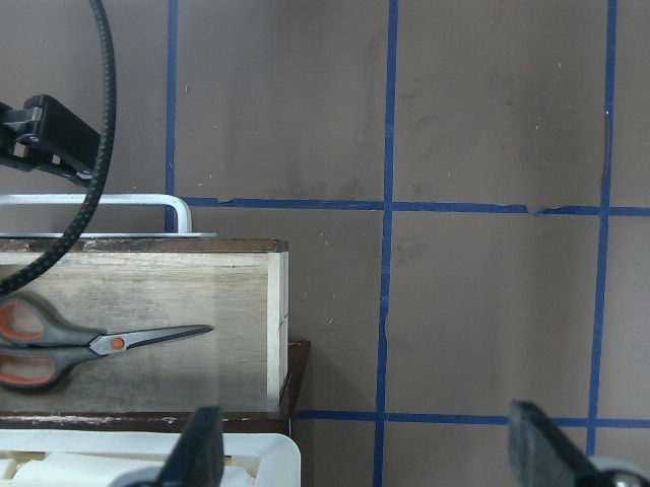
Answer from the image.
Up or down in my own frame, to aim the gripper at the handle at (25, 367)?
down

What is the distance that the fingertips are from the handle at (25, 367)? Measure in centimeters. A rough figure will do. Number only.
37

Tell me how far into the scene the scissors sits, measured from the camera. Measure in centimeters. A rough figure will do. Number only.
41

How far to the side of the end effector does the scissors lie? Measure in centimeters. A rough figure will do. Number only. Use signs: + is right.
-25

